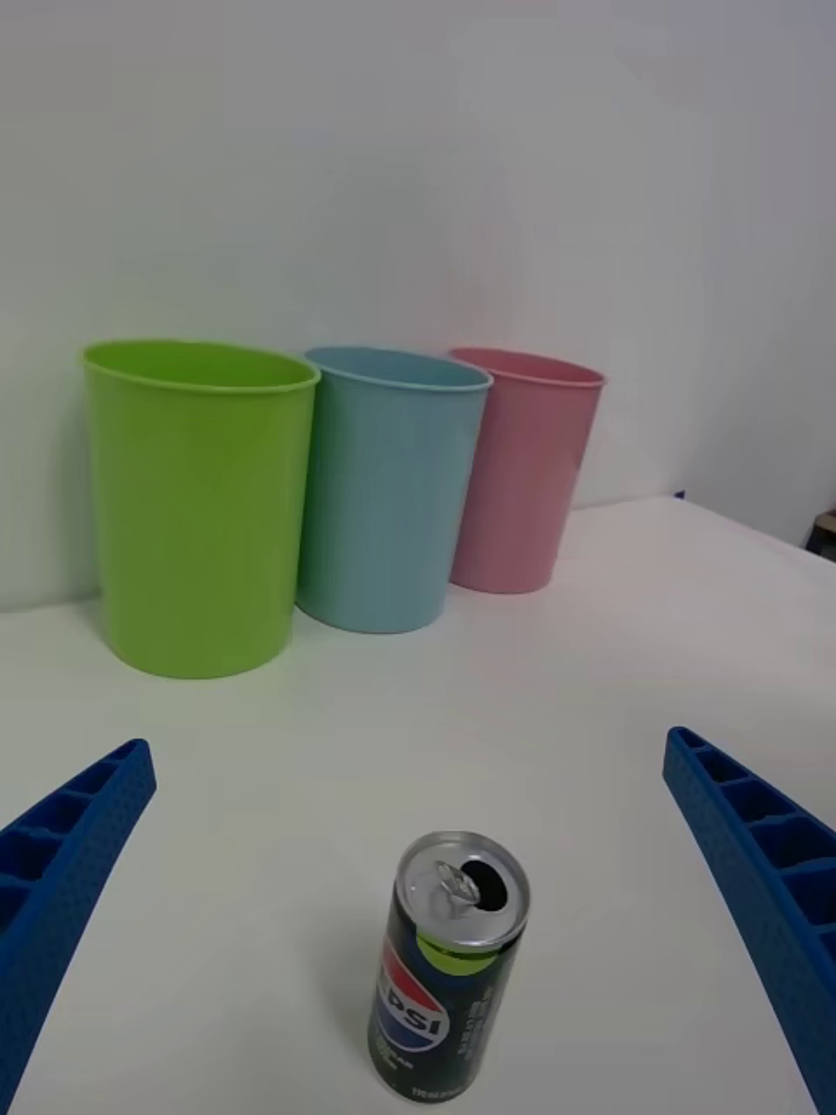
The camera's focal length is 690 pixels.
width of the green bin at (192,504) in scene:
145 mm
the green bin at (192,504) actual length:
269 mm
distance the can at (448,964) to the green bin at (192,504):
321 mm
